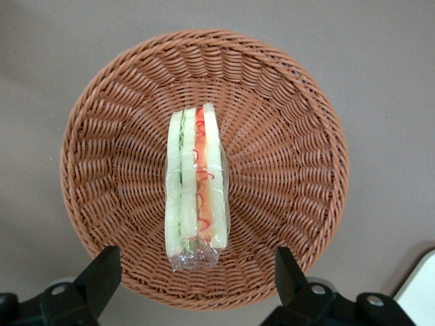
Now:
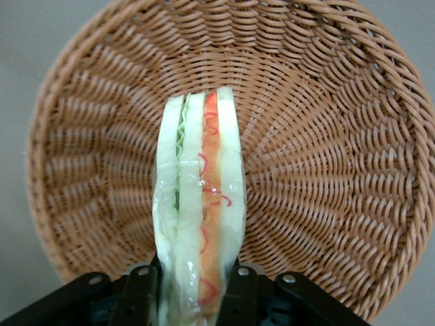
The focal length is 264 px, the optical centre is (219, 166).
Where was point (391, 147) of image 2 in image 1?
[318, 148]
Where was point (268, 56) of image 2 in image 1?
[233, 84]
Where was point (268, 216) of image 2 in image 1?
[237, 200]
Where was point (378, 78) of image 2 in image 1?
[304, 102]
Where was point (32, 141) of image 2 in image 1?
[65, 150]
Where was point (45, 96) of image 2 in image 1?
[74, 119]
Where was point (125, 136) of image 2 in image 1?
[129, 144]
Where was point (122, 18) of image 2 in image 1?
[128, 65]
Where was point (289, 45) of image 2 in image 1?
[246, 78]
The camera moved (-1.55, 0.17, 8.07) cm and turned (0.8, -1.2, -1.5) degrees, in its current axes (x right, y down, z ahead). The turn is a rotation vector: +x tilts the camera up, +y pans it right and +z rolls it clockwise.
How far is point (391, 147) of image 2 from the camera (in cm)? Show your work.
Same point in image 1: (318, 148)
Lens distortion: small
With the camera's turn undone = (318, 148) rotated by (-0.8, 1.2, 1.5) degrees = (325, 154)
Shift in x = 325 − 391 = -66 px
Pixels from centre = 325 − 219 = 106 px
Depth = (focal length × move right − pixels from centre × move ahead) / shift = (264 × (-1.55) − 106 × 8.07) / (-66) = (-409.2 − 855.42) / (-66) = -1264.62 / (-66) = 19.2 cm
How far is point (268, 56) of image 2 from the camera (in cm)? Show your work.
Same point in image 1: (233, 84)
Lens distortion: small
With the camera's turn undone = (233, 84) rotated by (-0.8, 1.2, 1.5) degrees = (241, 88)
Shift in y = 88 − 56 = 32 px
Pixels from centre = 88 − 166 = -78 px
Depth = (focal length × move down − pixels from centre × move ahead) / shift = (264 × 0.17 − (-78) × 8.07) / 32 = (44.88 − (-629.46)) / 32 = 674.34 / 32 = 21.1 cm
